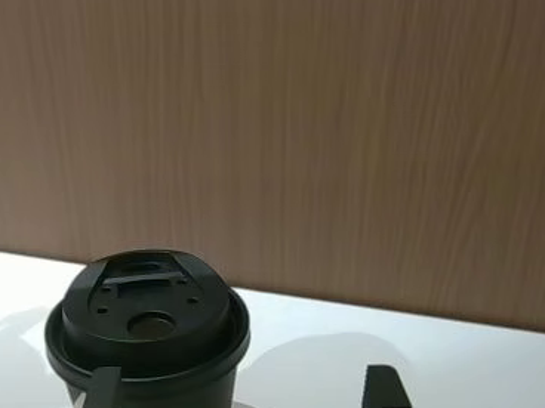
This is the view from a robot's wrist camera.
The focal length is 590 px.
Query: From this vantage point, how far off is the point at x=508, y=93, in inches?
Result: ~14.6 inches
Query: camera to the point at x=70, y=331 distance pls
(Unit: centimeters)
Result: ~22.8 centimeters
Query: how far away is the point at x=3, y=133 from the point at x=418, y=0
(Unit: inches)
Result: ~12.9 inches
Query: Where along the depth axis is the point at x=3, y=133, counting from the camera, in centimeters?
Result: ~46.6 centimeters
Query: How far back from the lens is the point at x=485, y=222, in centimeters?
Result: ~40.4 centimeters
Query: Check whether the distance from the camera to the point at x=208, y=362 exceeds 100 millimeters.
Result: Yes
